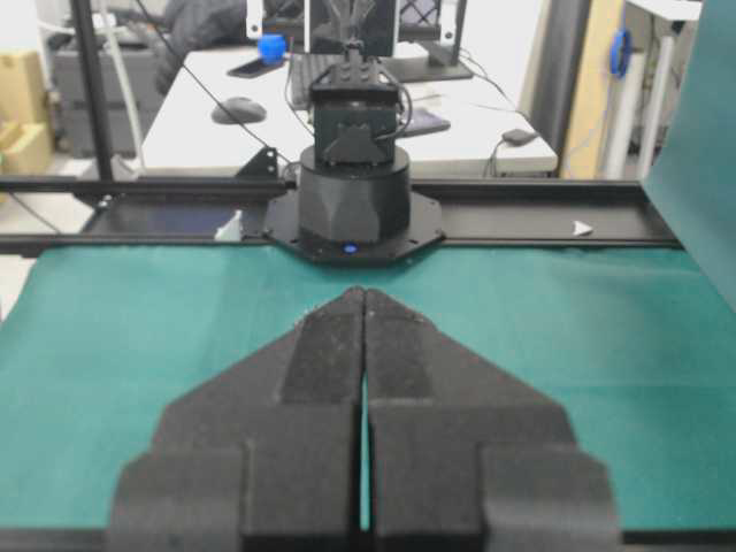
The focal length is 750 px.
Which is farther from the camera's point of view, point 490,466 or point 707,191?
point 707,191

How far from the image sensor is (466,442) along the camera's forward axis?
87 millimetres

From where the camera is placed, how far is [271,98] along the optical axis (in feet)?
4.409

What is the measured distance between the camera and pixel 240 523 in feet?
0.255

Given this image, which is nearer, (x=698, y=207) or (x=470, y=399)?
(x=470, y=399)

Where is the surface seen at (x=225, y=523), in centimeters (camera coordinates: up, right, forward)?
(-2.5, -1.4, 7.8)

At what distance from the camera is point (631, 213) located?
92.1 centimetres

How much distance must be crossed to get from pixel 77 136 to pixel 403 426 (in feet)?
11.751

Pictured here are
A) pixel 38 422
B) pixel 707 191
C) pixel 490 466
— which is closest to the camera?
pixel 490 466

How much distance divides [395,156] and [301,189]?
0.346ft

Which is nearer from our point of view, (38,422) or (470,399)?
(470,399)

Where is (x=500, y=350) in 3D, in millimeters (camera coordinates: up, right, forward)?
(-56, 121, 661)

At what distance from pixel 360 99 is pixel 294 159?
0.336 m

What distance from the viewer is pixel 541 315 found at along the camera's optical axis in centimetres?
71.2

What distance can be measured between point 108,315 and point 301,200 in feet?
0.781

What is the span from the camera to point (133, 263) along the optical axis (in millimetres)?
786

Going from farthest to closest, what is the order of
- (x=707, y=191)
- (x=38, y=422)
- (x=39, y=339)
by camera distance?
(x=707, y=191) → (x=39, y=339) → (x=38, y=422)

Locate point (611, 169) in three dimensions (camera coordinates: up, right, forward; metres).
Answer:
(0.307, 0.649, 1.957)

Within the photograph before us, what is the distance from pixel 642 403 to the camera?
60.0 centimetres

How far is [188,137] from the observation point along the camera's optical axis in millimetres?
1164

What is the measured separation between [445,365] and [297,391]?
0.075ft

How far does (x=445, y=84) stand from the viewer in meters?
1.477

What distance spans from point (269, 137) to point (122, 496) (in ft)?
3.669
